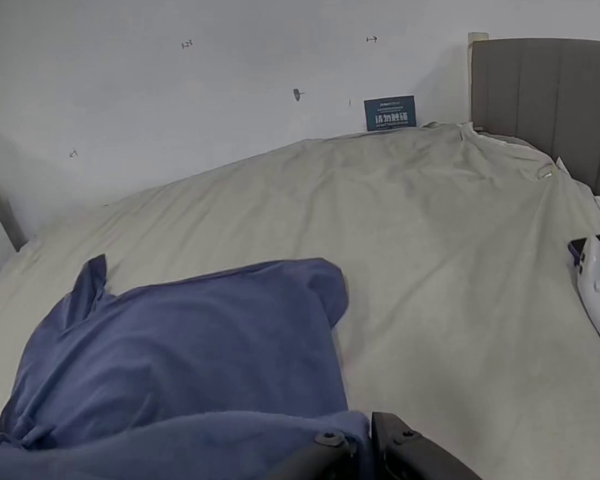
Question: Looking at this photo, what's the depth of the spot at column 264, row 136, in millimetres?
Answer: about 1089 millimetres

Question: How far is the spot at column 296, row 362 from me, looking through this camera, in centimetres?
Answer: about 28.8 centimetres

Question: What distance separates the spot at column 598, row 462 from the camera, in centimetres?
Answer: about 11.4 centimetres

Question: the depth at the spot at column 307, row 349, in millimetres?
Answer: about 294 millimetres

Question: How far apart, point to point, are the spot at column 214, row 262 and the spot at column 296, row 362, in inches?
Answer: about 10.4 inches

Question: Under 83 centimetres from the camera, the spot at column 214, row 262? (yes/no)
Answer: yes

